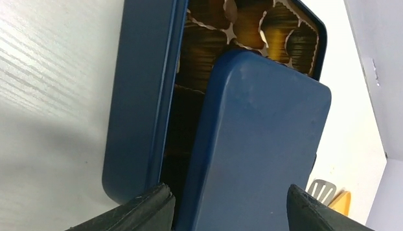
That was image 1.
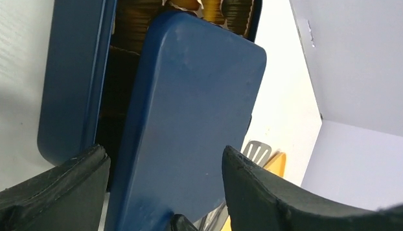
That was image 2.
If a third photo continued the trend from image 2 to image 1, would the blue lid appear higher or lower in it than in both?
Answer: Lower
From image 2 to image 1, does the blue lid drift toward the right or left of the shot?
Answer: Right
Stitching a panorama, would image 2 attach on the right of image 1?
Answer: Yes
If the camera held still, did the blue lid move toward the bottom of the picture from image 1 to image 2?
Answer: No
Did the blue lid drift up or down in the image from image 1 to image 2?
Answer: Up
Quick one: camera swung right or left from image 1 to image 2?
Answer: Right
